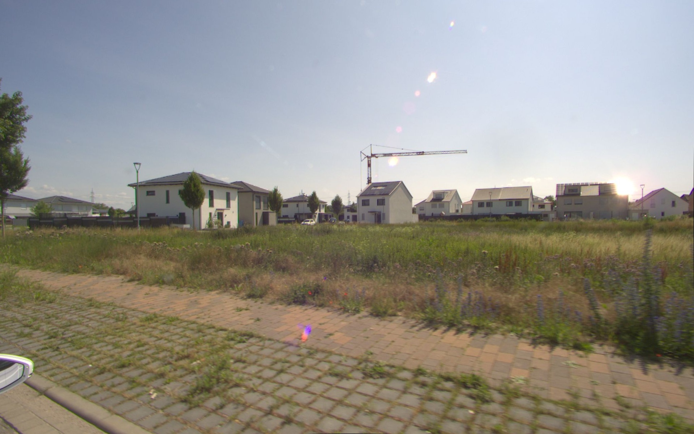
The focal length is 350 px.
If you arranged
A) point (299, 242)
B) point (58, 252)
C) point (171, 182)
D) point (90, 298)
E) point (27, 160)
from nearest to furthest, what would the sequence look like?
point (90, 298)
point (58, 252)
point (299, 242)
point (27, 160)
point (171, 182)

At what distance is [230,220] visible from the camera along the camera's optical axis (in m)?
53.7

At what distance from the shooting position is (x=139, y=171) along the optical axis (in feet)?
85.6

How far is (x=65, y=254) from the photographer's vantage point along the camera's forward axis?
38.9 ft

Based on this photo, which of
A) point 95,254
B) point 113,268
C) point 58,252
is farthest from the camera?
point 58,252

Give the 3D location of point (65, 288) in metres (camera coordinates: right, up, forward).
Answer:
(-6.18, -1.37, 7.77)

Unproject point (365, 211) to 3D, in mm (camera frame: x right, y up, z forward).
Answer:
(3776, 2542, 75595)

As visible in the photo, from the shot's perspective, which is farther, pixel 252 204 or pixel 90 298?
pixel 252 204

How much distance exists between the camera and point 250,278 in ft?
24.2

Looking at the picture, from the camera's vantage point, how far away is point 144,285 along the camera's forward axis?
7978 millimetres

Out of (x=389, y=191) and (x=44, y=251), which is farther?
(x=389, y=191)

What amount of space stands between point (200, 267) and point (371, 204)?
67230 mm

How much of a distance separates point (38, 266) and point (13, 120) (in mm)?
4441

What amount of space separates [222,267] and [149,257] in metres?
3.52

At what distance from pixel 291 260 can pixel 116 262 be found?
207 inches

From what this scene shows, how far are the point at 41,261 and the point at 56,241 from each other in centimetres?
322

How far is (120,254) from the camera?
11.1 m

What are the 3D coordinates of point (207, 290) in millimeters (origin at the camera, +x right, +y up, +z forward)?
(-2816, -1284, 7131)

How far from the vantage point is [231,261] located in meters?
9.08

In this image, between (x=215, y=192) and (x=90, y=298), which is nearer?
(x=90, y=298)

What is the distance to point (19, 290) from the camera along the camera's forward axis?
7.09m

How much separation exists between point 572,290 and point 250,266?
7028mm

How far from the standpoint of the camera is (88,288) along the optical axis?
25.3 ft
